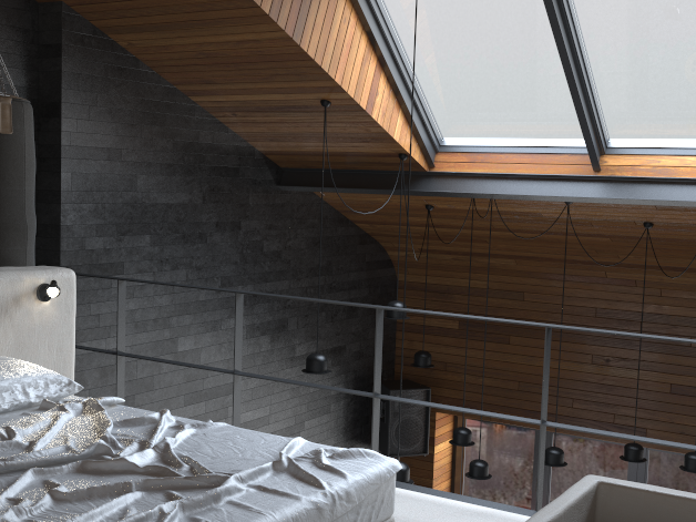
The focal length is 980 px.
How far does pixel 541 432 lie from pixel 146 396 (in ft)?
11.0

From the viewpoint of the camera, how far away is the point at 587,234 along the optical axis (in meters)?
8.22

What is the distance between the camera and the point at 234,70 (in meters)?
6.60

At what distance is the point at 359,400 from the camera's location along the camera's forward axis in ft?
32.1

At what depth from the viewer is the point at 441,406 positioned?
5044 millimetres

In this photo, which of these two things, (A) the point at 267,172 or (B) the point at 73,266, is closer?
(B) the point at 73,266

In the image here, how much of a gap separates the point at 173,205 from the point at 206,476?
14.7 ft

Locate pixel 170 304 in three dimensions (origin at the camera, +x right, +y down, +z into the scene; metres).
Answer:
(-1.32, 0.32, 7.24)

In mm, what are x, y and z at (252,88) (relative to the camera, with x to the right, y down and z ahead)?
(-666, -1199, 6829)

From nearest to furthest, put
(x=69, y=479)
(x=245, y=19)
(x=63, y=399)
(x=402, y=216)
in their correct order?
(x=69, y=479), (x=63, y=399), (x=245, y=19), (x=402, y=216)

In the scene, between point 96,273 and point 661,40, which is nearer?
point 661,40

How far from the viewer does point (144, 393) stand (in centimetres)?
707

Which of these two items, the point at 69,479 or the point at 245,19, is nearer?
the point at 69,479

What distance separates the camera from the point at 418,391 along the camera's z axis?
32.0 feet

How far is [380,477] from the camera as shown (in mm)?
3202

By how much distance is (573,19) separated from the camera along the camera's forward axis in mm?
6182

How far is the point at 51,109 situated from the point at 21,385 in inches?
115

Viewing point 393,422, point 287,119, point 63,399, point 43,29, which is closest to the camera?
point 63,399

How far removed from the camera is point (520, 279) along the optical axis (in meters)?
9.53

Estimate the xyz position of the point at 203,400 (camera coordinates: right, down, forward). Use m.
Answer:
(-1.13, 1.09, 7.65)

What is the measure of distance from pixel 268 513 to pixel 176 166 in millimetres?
4799

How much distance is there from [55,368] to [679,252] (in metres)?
5.46

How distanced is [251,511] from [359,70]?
4410 mm
